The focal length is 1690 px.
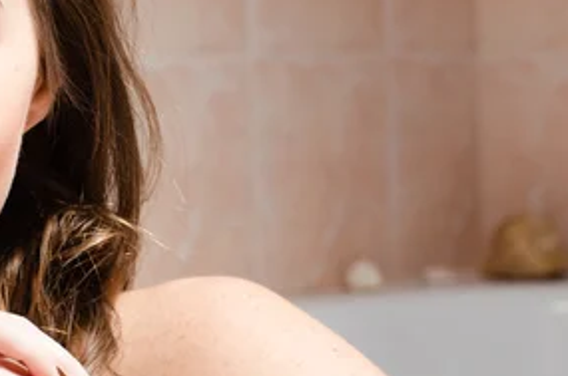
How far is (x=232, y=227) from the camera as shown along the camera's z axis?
7.50 ft

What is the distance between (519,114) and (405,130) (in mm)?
190

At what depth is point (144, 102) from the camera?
1.11m

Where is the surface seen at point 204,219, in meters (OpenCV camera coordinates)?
(-0.11, 0.04, 2.25)

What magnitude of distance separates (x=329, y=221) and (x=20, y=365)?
1517 mm

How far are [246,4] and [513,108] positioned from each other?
0.53m

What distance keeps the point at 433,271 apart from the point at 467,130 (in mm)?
258

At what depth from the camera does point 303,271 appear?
238 centimetres

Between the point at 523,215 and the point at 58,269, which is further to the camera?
the point at 523,215

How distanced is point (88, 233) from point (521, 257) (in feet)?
4.82

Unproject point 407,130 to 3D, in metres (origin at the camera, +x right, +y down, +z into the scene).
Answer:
(0.18, -0.09, 2.54)

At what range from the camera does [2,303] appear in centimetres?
108

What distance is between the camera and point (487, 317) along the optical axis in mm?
2339

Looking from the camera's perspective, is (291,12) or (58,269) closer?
(58,269)

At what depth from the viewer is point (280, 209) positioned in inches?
92.5

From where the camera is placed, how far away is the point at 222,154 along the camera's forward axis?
2.27 meters

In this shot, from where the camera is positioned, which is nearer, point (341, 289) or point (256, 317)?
point (256, 317)

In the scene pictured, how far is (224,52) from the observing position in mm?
2249

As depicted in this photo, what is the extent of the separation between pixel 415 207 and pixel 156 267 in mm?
525

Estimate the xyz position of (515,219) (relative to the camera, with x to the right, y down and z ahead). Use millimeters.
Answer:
(338, 47, 2503)

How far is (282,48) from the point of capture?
2.33 metres
